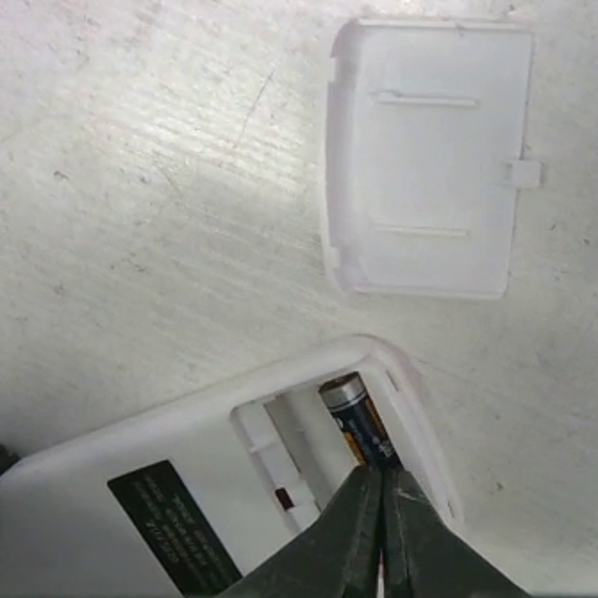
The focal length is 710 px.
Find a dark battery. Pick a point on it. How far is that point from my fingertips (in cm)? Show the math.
Where the fingertips would meet: pixel (378, 486), depth ≈ 14.9 cm
Dark battery: pixel (347, 398), depth ≈ 14.7 cm
Forward = object depth - fingertip depth = 14.7 - 14.9 = -0.2 cm
Right of the fingertips ≈ -0.7 cm
Down from the fingertips ≈ -1.8 cm
Total distance = √(forward² + right² + down²) = √((-0.2)² + (-0.7)² + (-1.8)²) = 1.9 cm
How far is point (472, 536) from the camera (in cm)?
16.9
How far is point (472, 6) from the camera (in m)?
0.119
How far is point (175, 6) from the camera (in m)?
0.124
